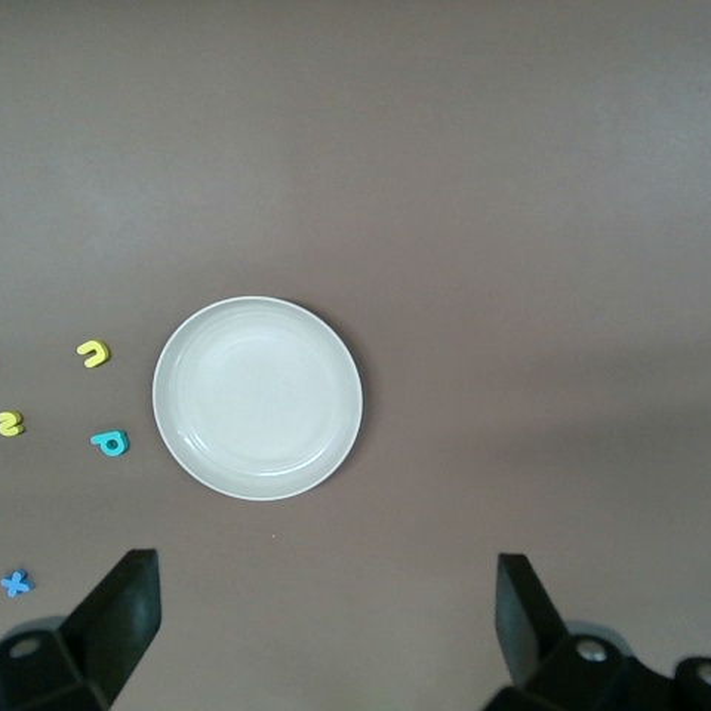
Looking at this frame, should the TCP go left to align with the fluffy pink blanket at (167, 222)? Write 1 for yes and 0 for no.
I'd need a view that shows the fluffy pink blanket, and this one doesn't.
